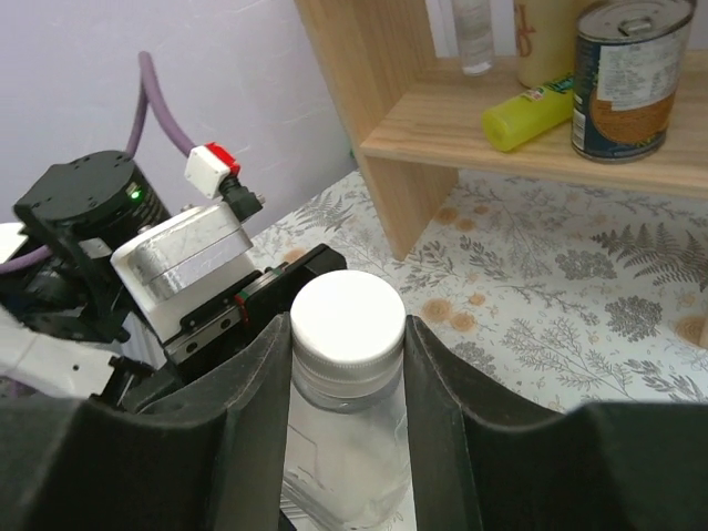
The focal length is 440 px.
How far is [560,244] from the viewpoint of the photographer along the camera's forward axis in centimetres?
59.4

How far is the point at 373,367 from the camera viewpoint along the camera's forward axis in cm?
12.9

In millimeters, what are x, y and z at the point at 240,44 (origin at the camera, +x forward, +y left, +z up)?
(680, 177, 345)

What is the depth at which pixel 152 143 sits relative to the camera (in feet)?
2.243

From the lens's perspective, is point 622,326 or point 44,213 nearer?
point 44,213

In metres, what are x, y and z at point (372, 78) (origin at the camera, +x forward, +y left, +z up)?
(0.505, -0.022, 0.217)

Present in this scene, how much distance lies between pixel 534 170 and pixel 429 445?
374 mm

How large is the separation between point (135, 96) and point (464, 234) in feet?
1.744

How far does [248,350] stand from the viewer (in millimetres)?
108

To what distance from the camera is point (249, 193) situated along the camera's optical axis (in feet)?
0.637

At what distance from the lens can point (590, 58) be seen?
0.321m

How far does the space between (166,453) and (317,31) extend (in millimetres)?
449

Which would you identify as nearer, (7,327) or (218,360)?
(218,360)

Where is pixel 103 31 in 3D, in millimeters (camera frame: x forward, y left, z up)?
(583, 337, 314)

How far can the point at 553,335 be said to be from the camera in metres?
0.513

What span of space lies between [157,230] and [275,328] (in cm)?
7.4

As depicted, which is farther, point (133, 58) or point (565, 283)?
point (133, 58)

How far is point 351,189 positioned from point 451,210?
0.211 meters

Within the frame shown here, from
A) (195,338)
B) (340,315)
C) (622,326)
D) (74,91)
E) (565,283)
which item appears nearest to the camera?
(340,315)

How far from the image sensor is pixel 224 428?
0.200ft

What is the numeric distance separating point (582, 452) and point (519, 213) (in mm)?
668

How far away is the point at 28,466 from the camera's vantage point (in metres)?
0.031

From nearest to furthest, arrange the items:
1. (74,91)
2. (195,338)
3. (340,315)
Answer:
(340,315)
(195,338)
(74,91)
